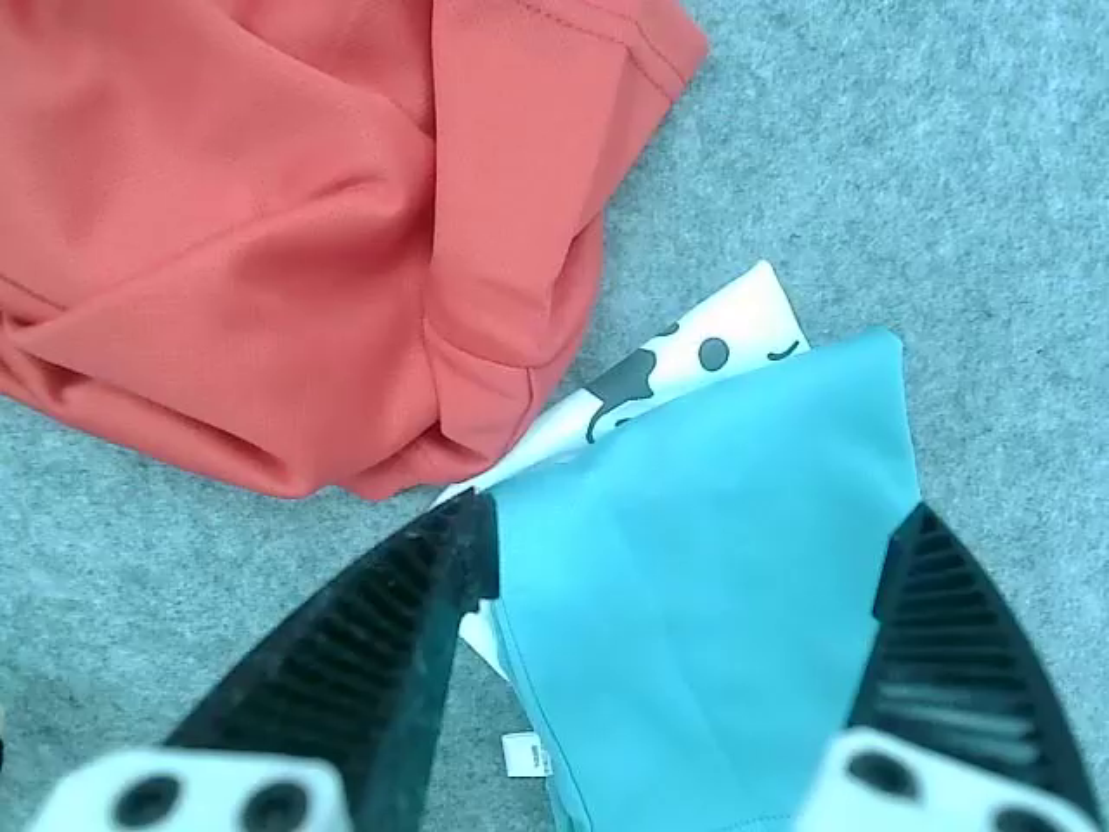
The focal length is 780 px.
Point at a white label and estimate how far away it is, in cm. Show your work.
Position in the image: (525, 754)
Endpoints: (527, 734), (527, 777)
Apparent size = 777 - 734 = 43 px
Real size ~ 1.4 cm
Distance from the camera = focal length * real size / apparent size = 780 * 1.4 / 43 = 25.4 cm
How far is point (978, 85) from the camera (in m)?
0.24
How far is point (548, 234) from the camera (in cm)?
19.8
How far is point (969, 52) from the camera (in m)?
0.23
